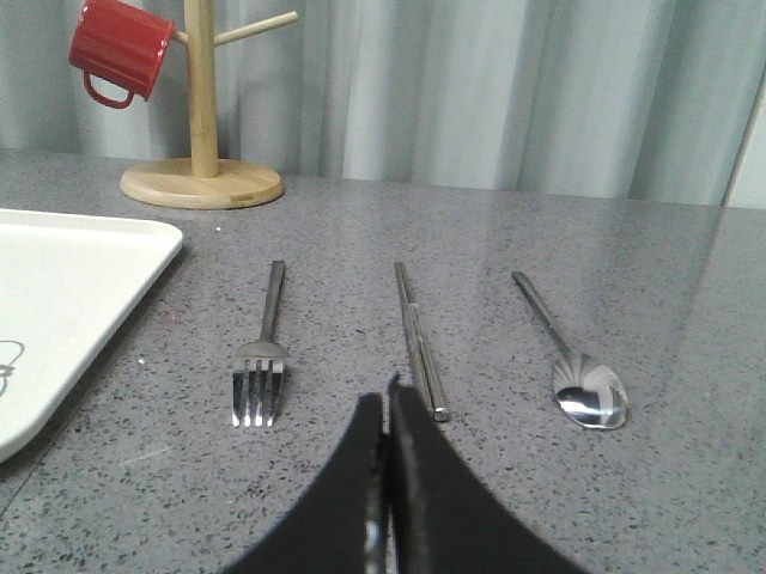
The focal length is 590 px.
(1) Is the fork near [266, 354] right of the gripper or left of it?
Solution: left
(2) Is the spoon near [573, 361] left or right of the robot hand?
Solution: right
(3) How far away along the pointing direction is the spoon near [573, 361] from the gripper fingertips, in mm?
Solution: about 189 millimetres
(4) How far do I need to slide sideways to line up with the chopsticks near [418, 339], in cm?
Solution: right by 1.8 centimetres
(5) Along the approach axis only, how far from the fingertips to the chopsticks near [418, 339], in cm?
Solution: about 20.9 centimetres
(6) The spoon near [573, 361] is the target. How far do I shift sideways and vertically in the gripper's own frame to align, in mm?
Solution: right by 102 millimetres, down by 88 millimetres
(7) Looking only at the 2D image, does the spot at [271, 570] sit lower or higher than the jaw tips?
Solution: lower
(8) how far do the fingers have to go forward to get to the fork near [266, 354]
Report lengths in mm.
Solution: about 162 millimetres
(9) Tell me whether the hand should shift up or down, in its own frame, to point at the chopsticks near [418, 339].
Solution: down
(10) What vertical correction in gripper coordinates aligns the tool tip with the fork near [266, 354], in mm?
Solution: down by 70 millimetres
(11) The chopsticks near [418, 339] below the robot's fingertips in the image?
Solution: no
